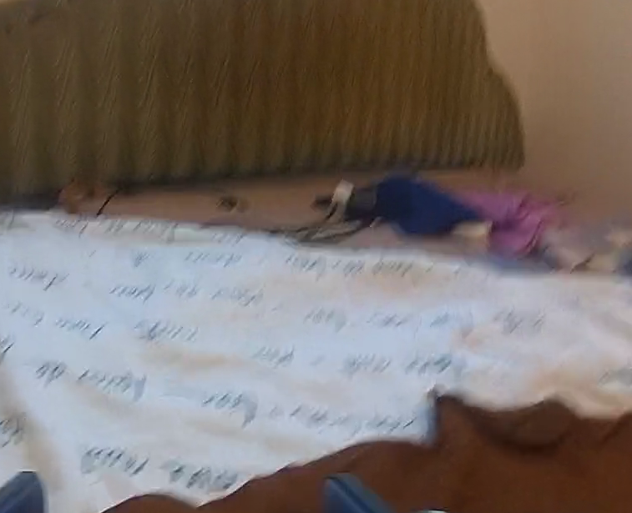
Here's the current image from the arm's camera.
depth at the point at (377, 52) (inches) = 57.9
line length the point at (478, 138) to the point at (365, 371) (inches) = 65.3
greater camera distance (the point at (365, 371), the point at (514, 480)) = point at (365, 371)
lens-to-point at (449, 11) distance (inches) = 65.7
the point at (573, 489) camera distance (inches) = 12.4
